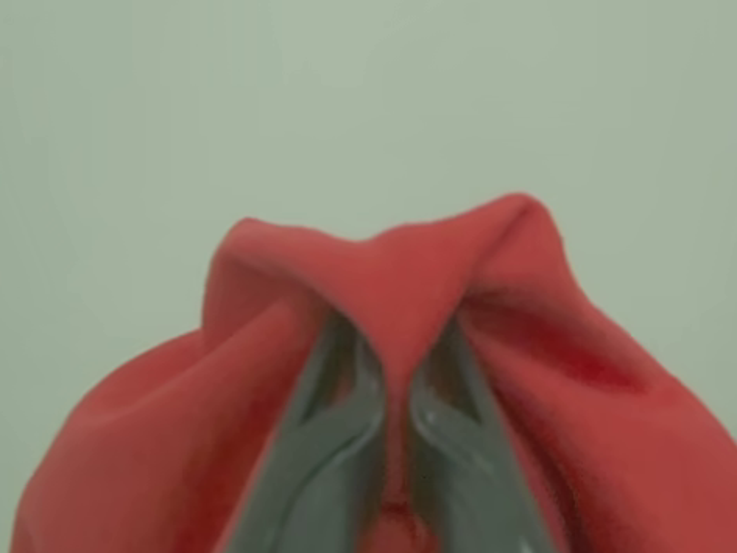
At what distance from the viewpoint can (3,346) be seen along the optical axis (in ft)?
1.563

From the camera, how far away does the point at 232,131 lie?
0.491m

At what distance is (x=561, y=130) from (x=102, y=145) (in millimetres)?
332

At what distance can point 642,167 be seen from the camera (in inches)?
23.73

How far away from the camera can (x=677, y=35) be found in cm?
57.9

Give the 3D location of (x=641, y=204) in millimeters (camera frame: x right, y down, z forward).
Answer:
(227, -59, 612)

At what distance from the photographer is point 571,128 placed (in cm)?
57.3

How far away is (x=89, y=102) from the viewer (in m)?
0.457

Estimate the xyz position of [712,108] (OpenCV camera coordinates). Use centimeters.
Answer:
(28.6, -13.9, 60.9)

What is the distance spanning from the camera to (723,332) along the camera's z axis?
2.226 feet

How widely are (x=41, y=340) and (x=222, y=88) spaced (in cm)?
20.0

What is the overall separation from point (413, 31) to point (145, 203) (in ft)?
0.700

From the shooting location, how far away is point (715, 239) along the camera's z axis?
2.122 feet

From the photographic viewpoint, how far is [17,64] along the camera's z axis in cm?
43.8

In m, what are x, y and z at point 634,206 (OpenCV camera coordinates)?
(0.222, -0.058, 0.612)
